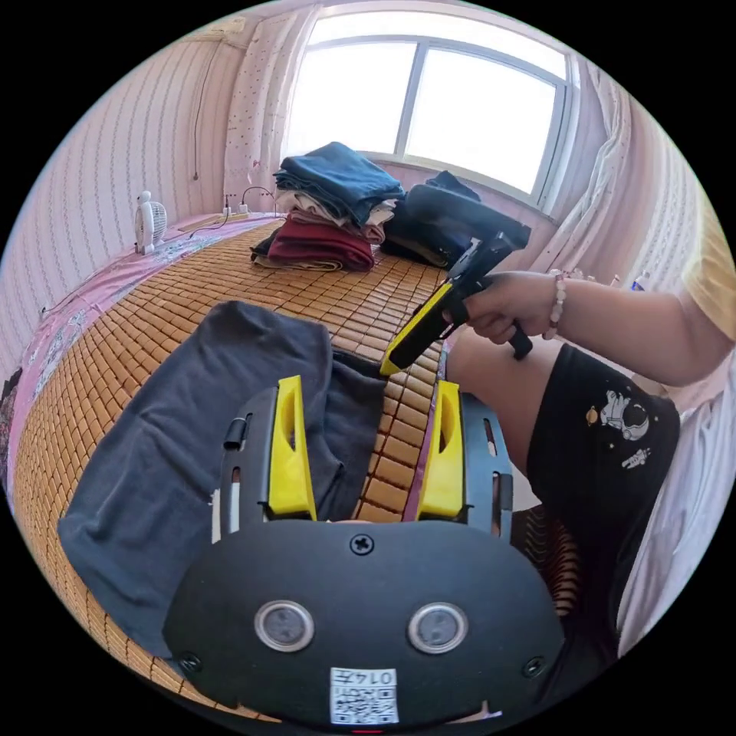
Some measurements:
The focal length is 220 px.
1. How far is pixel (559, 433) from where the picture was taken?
I'd estimate 0.224 meters.
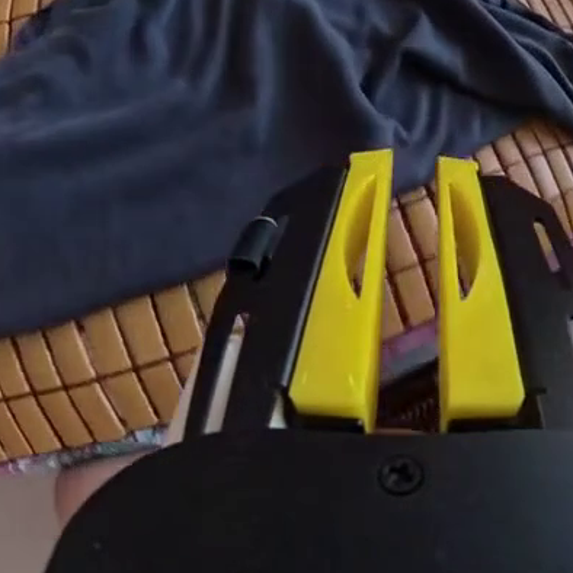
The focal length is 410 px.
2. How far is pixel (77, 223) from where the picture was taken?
I'd estimate 0.290 meters.
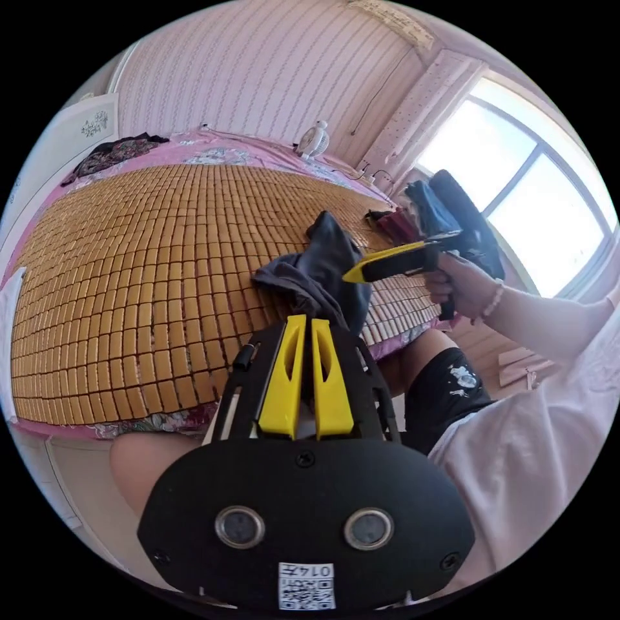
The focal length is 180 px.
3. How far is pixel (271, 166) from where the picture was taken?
I'd estimate 0.815 meters.
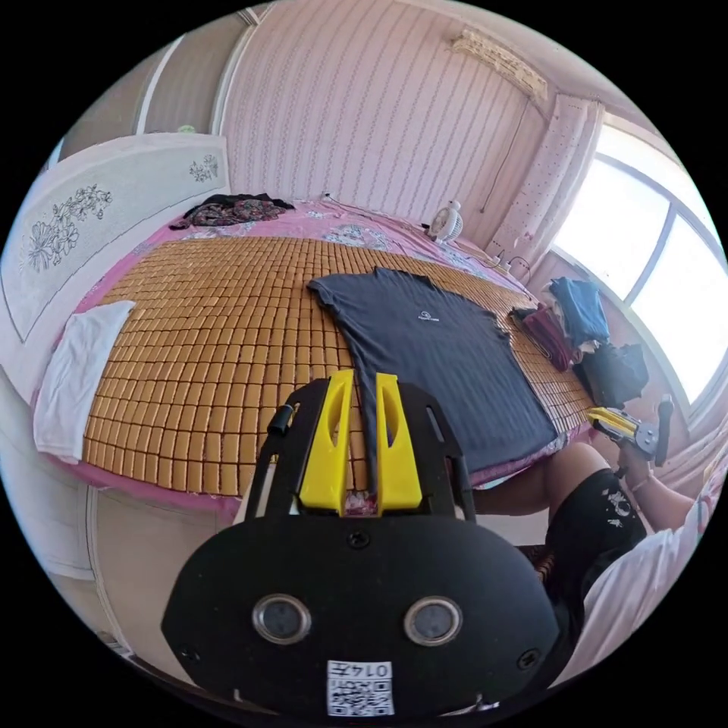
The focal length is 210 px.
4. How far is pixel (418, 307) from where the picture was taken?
I'd estimate 0.681 meters.
